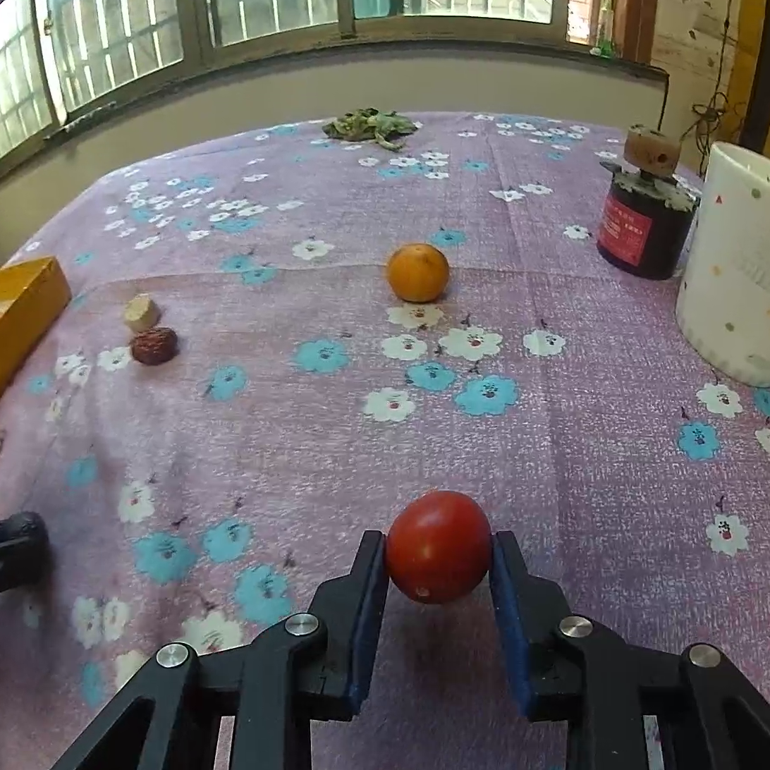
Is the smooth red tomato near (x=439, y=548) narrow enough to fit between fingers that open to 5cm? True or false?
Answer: True.
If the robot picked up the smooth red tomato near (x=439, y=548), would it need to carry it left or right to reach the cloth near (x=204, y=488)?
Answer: Left.
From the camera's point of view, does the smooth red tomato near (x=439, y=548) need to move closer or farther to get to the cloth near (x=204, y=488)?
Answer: Farther.
